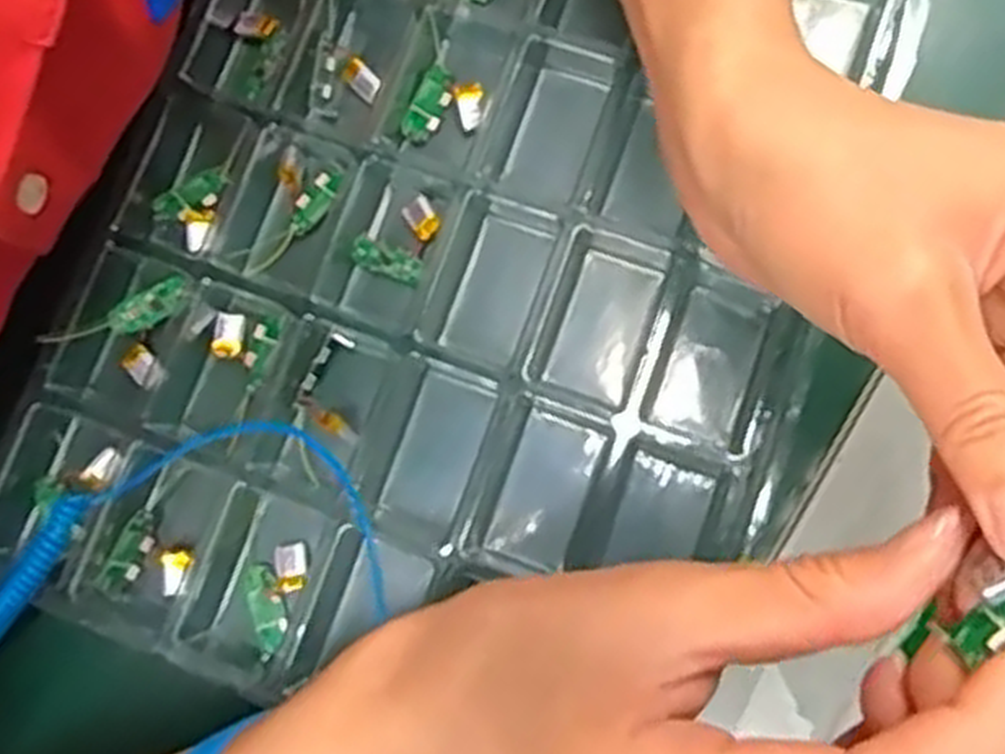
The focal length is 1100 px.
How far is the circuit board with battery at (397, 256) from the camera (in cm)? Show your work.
Edges: (422, 193), (387, 280)
Physical size ≈ 3.2 cm
Apparent size = √((422 − 387)² + (280 − 193)²) = 94 px
Distance = focal length × physical size ÷ apparent size = 1100 × 3.2 ÷ 94 = 37.4 cm
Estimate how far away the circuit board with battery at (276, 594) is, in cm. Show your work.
Edges: (302, 541), (261, 661)
Physical size ≈ 4.2 cm
Apparent size = √((302 − 261)² + (661 − 541)²) = 127 px
Distance = focal length × physical size ÷ apparent size = 1100 × 4.2 ÷ 127 = 36.4 cm
